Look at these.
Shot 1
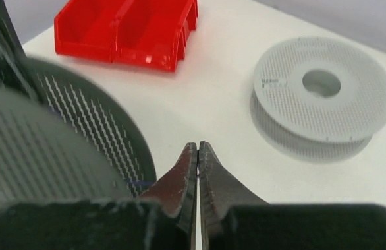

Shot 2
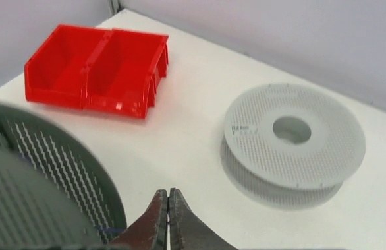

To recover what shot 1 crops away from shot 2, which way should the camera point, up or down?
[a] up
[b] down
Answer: a
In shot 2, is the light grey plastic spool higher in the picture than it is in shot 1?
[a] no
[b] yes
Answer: a
